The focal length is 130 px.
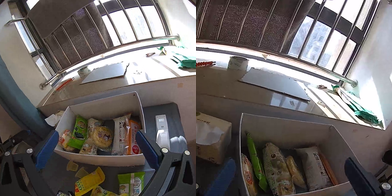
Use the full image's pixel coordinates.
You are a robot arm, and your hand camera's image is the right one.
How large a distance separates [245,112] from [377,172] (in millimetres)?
1454

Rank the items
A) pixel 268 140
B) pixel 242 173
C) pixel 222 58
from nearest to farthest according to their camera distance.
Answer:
1. pixel 242 173
2. pixel 268 140
3. pixel 222 58

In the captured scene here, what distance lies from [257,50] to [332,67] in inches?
19.59

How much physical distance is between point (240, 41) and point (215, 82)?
0.385 m

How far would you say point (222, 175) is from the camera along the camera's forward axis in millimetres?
71

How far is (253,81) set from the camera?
0.494 metres

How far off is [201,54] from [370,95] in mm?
1103

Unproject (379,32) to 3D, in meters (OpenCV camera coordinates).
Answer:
(0.643, -0.532, 0.771)

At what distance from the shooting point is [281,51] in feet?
2.498

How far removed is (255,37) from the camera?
2.216ft

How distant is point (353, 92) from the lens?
95.9 centimetres

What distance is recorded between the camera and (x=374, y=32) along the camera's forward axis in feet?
2.697

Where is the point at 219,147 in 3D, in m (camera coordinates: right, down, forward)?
(-0.162, 0.103, 0.240)

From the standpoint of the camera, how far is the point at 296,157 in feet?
1.260

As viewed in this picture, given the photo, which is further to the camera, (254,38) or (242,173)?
(254,38)

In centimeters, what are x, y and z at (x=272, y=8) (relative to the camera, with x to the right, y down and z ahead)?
(-11.4, -50.3, 60.8)

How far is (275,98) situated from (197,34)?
2.084 feet

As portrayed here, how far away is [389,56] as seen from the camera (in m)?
0.682

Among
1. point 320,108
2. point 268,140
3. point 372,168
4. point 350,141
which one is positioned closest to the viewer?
point 268,140

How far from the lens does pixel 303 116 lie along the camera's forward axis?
425 mm

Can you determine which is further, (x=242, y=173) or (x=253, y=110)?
(x=253, y=110)

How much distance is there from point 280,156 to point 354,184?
0.859ft

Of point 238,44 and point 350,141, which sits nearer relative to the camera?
point 350,141
